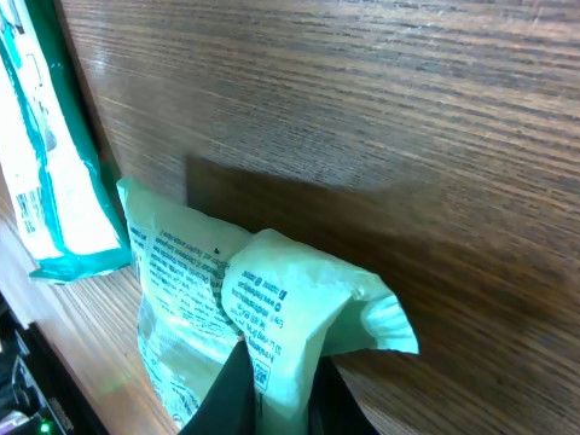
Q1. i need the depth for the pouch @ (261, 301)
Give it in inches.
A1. It's roughly 3.1 inches from the lens.

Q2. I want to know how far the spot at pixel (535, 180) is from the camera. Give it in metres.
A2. Roughly 0.071 metres from the viewpoint.

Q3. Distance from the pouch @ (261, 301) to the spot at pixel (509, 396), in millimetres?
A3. About 58 millimetres apart.

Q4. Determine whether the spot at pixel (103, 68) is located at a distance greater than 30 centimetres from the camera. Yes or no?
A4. no

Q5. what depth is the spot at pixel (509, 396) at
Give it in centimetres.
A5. The camera is 8.5 centimetres from the spot at pixel (509, 396).

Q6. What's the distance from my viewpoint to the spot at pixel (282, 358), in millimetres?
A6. Somewhere near 74 millimetres.

